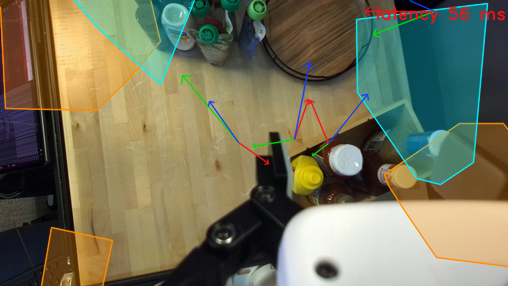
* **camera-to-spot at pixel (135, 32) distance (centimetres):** 59.7
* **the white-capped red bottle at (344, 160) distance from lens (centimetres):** 45.6
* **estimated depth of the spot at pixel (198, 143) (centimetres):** 59.4
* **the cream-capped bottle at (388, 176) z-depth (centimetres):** 43.4
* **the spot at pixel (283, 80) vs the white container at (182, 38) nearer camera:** white container at (182, 38)
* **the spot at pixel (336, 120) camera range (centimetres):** 62.3
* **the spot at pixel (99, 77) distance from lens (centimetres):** 58.5
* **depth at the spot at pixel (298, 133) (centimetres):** 61.4
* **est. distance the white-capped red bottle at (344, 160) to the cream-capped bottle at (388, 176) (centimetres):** 7.0
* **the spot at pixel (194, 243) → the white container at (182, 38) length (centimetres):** 41.3
